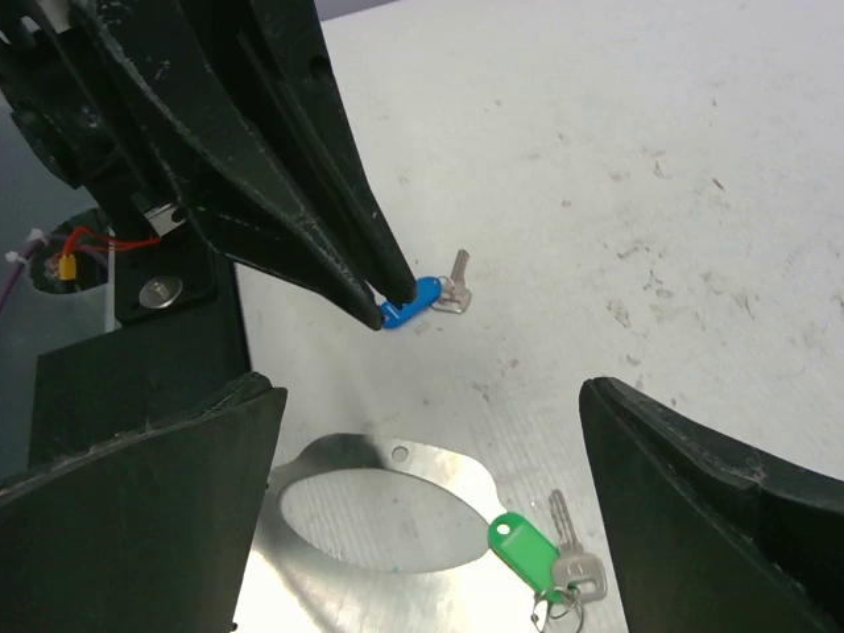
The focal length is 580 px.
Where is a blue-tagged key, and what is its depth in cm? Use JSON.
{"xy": [430, 289], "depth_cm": 37.6}
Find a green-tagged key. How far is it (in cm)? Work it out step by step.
Pixel: (520, 543)
Endpoints: (515, 571), (546, 539)
Apparent size = sqrt((546 - 515)^2 + (571 - 539)^2) = 45 px
Actual size ≈ 2.1 cm
Distance from the camera = focal length * actual size / apparent size = 580 * 2.1 / 45 = 27.1 cm
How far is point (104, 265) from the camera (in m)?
0.42
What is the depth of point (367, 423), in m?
0.33
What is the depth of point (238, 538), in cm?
12.1
